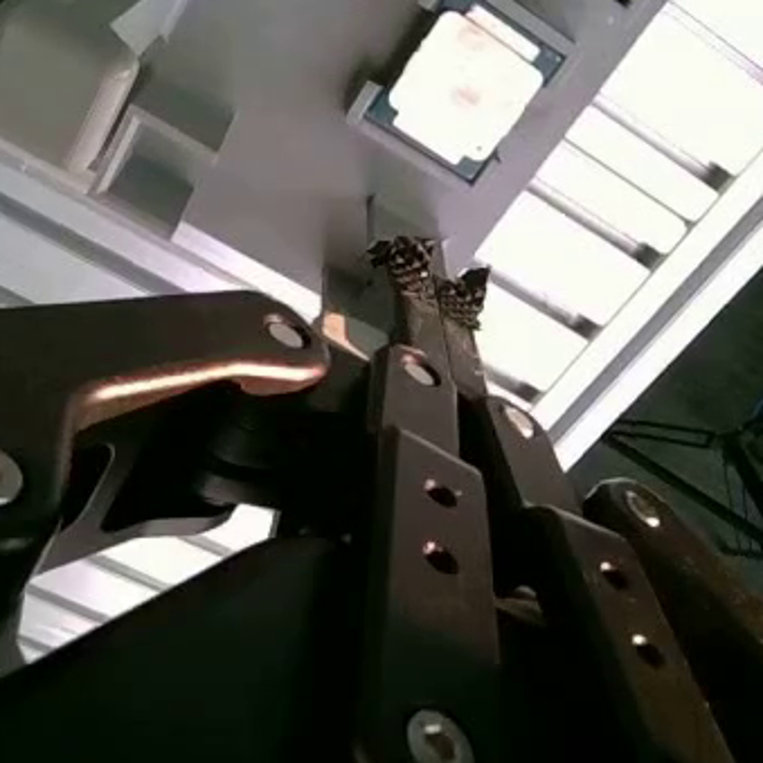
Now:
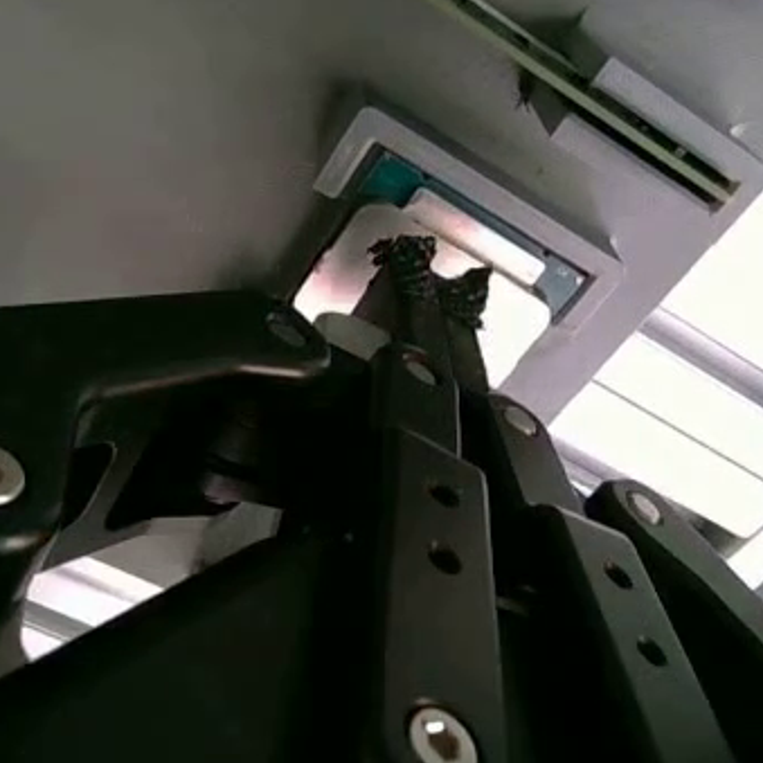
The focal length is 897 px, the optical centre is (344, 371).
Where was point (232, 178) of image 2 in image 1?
[369, 4]
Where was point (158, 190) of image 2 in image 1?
[328, 11]
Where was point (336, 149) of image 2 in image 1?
out of view
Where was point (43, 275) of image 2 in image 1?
[257, 64]
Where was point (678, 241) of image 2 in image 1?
[613, 43]
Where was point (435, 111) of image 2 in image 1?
out of view
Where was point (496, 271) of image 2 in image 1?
[513, 52]
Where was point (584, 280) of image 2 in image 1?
[560, 59]
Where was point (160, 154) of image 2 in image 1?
out of view
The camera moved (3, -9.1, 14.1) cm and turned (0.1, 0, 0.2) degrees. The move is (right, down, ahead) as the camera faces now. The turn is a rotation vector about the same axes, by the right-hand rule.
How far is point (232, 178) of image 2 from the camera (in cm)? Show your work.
In image 1: (369, 4)
Lens distortion: small
Corrected for the turn = (369, 4) rotated by (-0.1, 0, -0.2) degrees = (368, 6)
Disparity in y = 6 − 178 = -172 px
Pixels from centre = 6 − 371 = -365 px
Depth = (focal length × move down − pixels from centre × move ahead) / disparity = (897 × (-9.1) − (-365) × 14.1) / (-172) = (-8162.7 − (-5146.5)) / (-172) = -3016.2 / (-172) = 17.5 cm
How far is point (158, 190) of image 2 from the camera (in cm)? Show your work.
In image 1: (328, 11)
Lens distortion: small
Corrected for the turn = (328, 11) rotated by (-0.1, 0, -0.2) degrees = (327, 13)
Disparity in y = 13 − 190 = -177 px
Pixels from centre = 13 − 371 = -358 px
Depth = (focal length × move down − pixels from centre × move ahead) / disparity = (897 × (-9.1) − (-358) × 14.1) / (-177) = (-8162.7 − (-5047.8)) / (-177) = -3114.9 / (-177) = 17.6 cm
